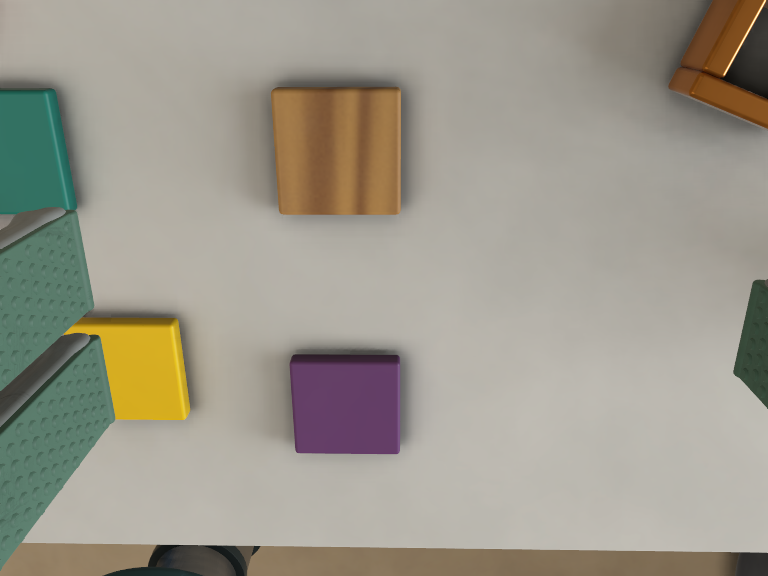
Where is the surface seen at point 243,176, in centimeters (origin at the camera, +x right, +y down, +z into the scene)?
(-6.4, -5.1, 31.2)

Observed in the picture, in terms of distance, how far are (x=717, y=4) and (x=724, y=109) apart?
4.2cm

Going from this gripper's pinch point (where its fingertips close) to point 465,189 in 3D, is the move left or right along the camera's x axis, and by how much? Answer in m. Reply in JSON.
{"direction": "right", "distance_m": 0.029}

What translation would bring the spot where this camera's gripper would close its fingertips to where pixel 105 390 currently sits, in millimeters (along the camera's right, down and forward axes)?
(-82, 18, 7)

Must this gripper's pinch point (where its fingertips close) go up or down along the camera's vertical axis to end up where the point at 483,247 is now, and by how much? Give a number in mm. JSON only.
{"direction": "up", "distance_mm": 28}

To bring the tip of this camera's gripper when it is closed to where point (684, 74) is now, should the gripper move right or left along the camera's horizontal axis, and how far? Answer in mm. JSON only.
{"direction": "right", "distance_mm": 114}

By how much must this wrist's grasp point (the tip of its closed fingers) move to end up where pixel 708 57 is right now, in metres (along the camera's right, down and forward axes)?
(0.117, -0.098, 0.088)

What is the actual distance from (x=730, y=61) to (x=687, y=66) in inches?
0.77

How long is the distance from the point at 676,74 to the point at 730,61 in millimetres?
25

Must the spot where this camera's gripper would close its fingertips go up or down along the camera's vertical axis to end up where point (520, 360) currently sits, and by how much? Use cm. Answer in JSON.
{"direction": "down", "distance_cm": 2.7}

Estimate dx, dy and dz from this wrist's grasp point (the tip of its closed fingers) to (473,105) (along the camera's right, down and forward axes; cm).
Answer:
(3.1, -8.8, 12.1)

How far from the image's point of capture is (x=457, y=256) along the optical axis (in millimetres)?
324

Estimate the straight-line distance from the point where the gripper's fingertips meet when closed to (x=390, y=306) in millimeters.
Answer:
160

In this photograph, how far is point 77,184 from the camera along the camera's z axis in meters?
0.315

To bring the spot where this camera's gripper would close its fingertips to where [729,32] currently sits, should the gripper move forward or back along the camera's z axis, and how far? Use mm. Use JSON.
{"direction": "forward", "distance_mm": 83}

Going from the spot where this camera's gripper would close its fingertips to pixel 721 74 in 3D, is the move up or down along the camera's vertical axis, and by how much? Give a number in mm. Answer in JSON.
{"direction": "up", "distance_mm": 92}

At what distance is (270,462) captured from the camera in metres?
0.373

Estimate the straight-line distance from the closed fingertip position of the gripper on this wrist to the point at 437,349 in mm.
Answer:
170

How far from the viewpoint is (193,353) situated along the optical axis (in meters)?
0.348

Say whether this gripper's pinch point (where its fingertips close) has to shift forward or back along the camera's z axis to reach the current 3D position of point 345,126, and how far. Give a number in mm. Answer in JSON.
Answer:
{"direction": "forward", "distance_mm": 116}
